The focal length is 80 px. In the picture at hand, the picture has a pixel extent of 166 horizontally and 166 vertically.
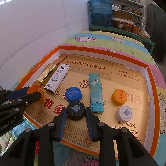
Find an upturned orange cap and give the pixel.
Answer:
(34, 90)

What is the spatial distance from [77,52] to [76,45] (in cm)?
9.8

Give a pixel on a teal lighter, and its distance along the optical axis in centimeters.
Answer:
[96, 94], 13.4 centimeters

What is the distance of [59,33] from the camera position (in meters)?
0.341

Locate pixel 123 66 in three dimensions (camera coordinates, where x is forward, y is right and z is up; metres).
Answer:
(0.206, 0.120, 0.051)

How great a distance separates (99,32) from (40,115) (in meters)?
0.597

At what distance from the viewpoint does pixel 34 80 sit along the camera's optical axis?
18.1 centimetres

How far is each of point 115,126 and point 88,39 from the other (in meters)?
0.395

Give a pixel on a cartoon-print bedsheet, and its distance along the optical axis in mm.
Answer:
(115, 39), 386 mm

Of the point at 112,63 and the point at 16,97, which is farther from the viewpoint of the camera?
the point at 112,63

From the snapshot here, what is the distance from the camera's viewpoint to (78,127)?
11.1 cm

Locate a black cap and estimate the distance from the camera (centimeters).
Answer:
[76, 111], 11.5 centimeters

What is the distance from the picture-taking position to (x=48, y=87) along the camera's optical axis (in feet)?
0.492

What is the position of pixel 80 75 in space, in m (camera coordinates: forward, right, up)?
(0.180, -0.006, 0.017)

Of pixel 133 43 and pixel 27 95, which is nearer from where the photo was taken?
pixel 27 95

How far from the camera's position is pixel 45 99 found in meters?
0.147

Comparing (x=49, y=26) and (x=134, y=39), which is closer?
(x=49, y=26)

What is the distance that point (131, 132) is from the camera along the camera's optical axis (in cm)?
9.6

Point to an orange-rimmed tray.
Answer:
[152,82]

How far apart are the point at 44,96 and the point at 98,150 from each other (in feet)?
0.482

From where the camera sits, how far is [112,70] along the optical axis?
192mm

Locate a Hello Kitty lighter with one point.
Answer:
(57, 78)

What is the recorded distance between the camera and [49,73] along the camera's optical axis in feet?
0.569
